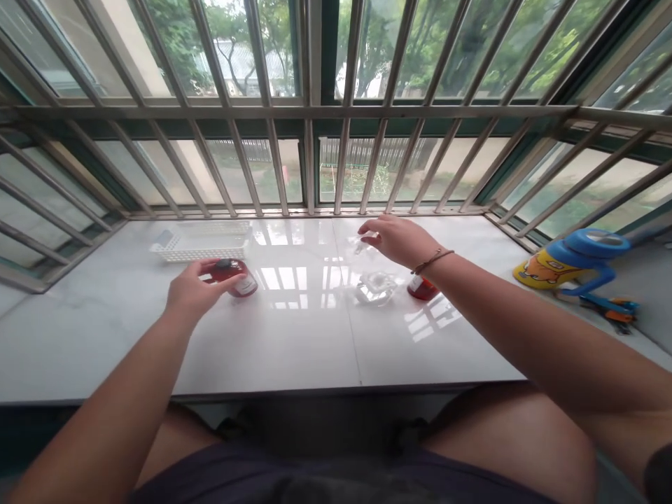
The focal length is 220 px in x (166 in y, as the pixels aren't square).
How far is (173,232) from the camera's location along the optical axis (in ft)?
2.116

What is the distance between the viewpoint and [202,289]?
0.366 m

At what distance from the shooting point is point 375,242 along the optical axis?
0.409 m

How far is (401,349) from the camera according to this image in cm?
45.6

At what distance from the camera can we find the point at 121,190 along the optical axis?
685 millimetres

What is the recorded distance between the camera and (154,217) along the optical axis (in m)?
0.769

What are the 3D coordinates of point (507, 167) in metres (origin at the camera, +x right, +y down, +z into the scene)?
(0.584, -0.381, 0.781)

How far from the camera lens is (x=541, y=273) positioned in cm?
59.7

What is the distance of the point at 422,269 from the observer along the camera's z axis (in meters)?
0.321

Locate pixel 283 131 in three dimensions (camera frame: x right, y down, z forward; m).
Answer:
(-0.152, -0.457, 0.601)

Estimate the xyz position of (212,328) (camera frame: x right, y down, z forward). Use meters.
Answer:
(-0.279, 0.229, 0.471)

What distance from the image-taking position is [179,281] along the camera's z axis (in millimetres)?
356

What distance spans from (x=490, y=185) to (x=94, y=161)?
1.329 meters
